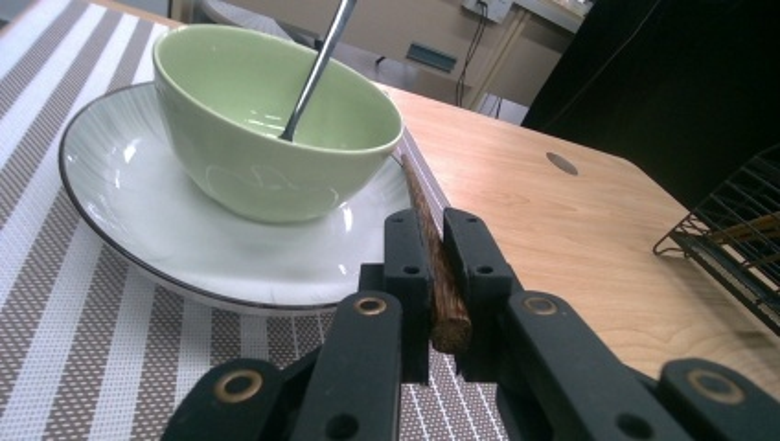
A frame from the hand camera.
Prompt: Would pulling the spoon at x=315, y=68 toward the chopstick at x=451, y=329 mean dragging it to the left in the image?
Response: no

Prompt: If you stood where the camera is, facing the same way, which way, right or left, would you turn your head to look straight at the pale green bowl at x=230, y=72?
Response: left

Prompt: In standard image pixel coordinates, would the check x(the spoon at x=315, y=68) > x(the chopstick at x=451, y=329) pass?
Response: no

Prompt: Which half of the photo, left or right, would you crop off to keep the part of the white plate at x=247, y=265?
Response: right

